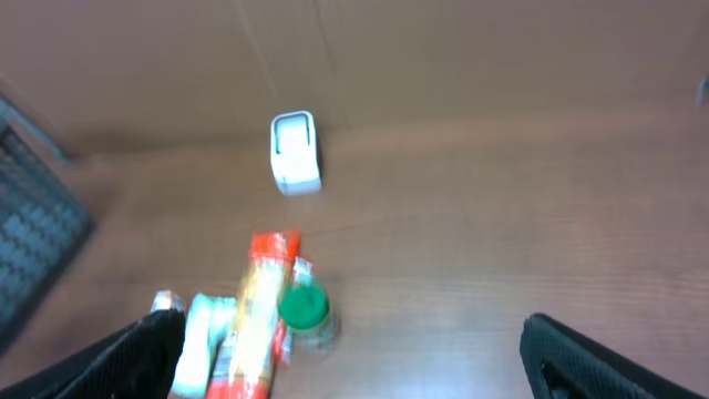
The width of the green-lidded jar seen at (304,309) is 5.8 cm.
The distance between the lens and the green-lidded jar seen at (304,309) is 45.5 cm.
